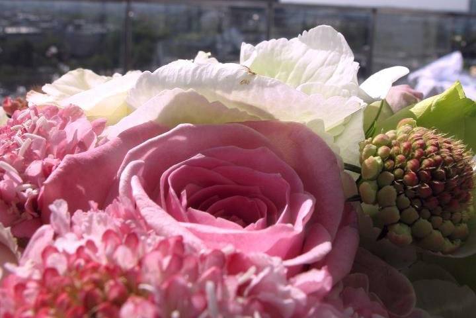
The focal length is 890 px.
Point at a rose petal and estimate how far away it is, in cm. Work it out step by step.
Pixel: (91, 165)
Edges: (42, 209), (157, 125)
Apparent size = √((157 - 42)² + (209 - 125)²) = 142 px
Physical size ≈ 3.1 cm
Distance = focal length × physical size / apparent size = 890 × 3.1 / 142 = 19.4 cm
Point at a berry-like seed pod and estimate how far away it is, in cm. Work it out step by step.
Pixel: (418, 186)
Edges: (387, 132), (457, 248)
Apparent size = √((457 - 387)² + (248 - 132)²) = 135 px
Physical size ≈ 3.1 cm
Distance = focal length × physical size / apparent size = 890 × 3.1 / 135 = 20.4 cm
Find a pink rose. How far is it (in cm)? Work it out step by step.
Pixel: (225, 190)
Edges: (67, 158), (352, 216)
Apparent size = √((352 - 67)² + (216 - 158)²) = 291 px
Physical size ≈ 6.4 cm
Distance = focal length × physical size / apparent size = 890 × 6.4 / 291 = 19.6 cm
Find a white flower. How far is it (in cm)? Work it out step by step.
Pixel: (268, 87)
Edges: (129, 91), (389, 85)
Apparent size = √((389 - 129)² + (91 - 85)²) = 260 px
Physical size ≈ 6.0 cm
Distance = focal length × physical size / apparent size = 890 × 6.0 / 260 = 20.5 cm
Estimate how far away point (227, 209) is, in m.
0.195
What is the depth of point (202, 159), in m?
0.195
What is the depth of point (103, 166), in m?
0.195
